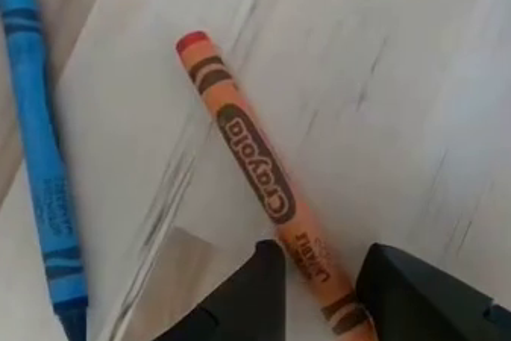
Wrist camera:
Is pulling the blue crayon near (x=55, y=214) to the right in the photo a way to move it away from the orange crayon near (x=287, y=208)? no
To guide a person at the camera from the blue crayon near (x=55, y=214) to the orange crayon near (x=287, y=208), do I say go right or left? right
